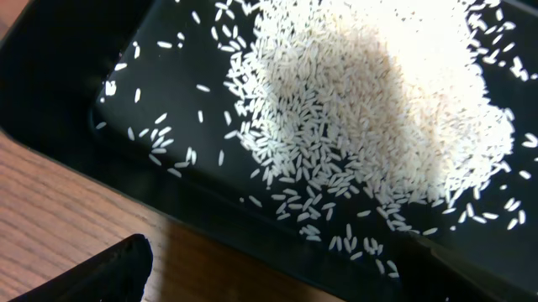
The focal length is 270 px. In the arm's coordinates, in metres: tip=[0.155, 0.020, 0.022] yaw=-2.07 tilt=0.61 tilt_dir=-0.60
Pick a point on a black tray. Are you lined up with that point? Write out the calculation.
Black tray: at (68, 41)
Where the gripper would land, going straight down: (264, 236)
Error right in the image ≈ -0.083 m
Error up in the image ≈ 0.079 m
Image right, in the arm's axes = (cos(yaw), sin(yaw)) = (cos(-2.07), sin(-2.07)) = (-0.479, -0.878)
Image up, in the arm's axes = (-sin(yaw), cos(yaw)) = (0.878, -0.479)
Move = error right × image right + error up × image up = -0.083 × (-0.479, -0.878) + 0.079 × (0.878, -0.479) = (0.109, 0.035) m
Goal = tip + move = (0.155, 0.020) + (0.109, 0.035) = (0.264, 0.055) m
Length of the move = √(0.109² + 0.035²) = 0.114 m
Lined up (within 0.02 m)? 0.114 ≥ 0.02, so no
